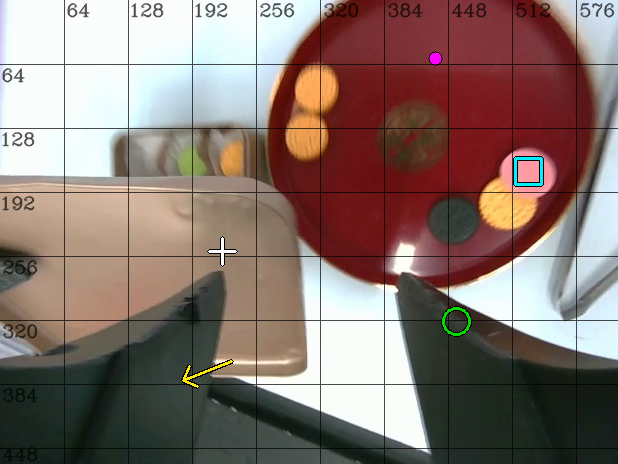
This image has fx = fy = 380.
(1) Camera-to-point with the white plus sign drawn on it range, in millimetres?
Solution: about 180 mm
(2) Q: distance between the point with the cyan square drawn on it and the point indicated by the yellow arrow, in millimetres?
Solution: about 331 mm
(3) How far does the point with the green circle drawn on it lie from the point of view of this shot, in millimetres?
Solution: about 93 mm
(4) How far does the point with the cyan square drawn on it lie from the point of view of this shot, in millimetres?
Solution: about 328 mm
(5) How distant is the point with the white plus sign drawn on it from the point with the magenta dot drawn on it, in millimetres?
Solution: about 301 mm
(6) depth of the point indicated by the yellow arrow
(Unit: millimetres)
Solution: about 104 mm
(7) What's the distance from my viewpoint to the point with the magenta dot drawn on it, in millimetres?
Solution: about 362 mm
